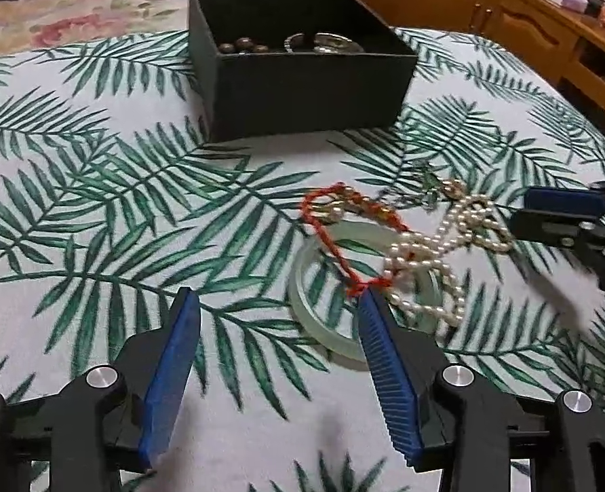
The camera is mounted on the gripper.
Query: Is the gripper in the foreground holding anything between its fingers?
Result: No, the fingers are open and nothing is held between them.
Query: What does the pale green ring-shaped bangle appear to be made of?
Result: It appears to be made of jade or a similar smooth, translucent stone or glass.
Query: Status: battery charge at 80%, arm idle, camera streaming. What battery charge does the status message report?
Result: 80%
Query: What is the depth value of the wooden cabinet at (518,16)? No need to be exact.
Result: 111 cm
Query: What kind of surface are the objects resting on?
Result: The objects rest on a white cloth printed with green palm-like leaves.
